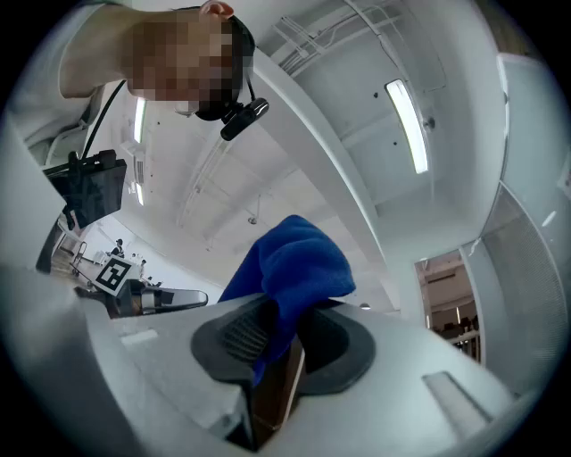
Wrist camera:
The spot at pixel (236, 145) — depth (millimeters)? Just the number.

2300

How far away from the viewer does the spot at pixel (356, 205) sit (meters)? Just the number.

1.052

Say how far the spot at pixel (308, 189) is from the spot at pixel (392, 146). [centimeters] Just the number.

182.6

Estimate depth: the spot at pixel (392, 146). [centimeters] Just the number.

180.7

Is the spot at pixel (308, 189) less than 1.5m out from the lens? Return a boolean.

False

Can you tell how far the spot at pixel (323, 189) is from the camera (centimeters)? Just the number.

100.0

